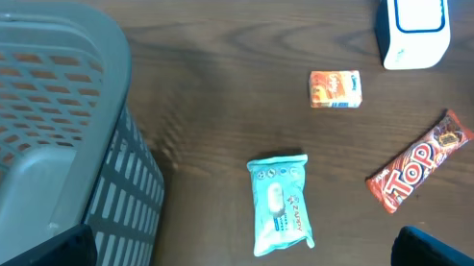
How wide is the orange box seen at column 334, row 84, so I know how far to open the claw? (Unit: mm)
about 76 mm
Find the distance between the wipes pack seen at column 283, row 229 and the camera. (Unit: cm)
about 39.2 cm
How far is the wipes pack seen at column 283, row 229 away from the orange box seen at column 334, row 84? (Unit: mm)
about 230 mm
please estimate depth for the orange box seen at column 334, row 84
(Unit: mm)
about 477 mm
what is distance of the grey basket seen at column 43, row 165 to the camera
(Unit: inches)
about 18.1 in
